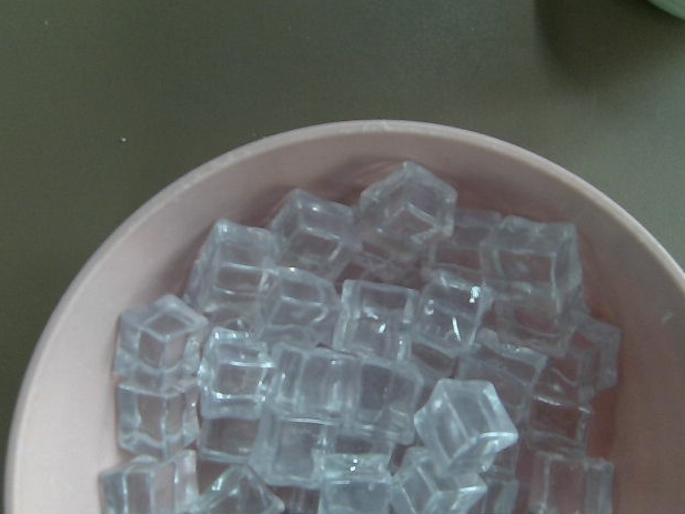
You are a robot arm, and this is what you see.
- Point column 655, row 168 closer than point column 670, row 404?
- no
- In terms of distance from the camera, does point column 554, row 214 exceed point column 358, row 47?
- no
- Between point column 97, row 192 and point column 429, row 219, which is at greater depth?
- point column 97, row 192
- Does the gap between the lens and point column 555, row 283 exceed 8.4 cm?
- yes
